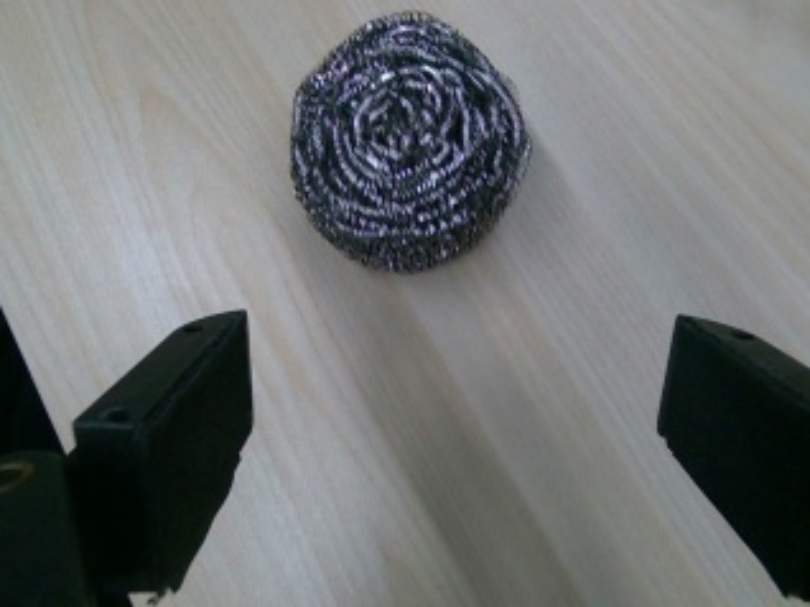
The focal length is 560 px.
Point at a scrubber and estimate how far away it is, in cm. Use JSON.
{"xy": [411, 136], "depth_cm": 12.4}
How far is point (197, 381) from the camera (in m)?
0.075
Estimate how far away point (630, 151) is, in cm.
16.0
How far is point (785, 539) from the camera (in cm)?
6.9
